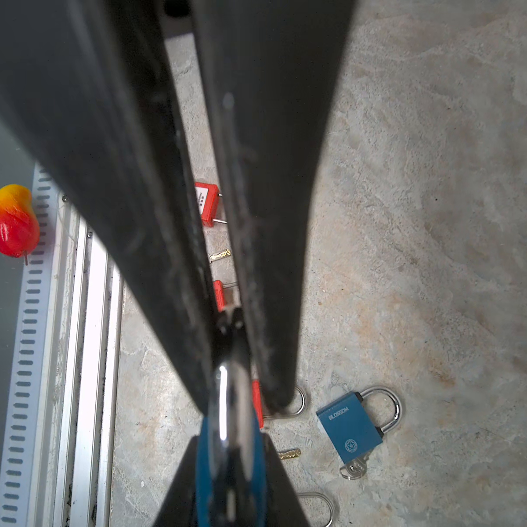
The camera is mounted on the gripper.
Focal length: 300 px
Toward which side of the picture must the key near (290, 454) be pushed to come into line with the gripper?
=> Left
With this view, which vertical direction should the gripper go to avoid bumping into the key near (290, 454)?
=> Up
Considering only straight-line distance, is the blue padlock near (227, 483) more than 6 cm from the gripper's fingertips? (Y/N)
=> N
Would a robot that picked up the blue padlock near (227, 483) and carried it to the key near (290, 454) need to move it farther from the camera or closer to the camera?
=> Farther
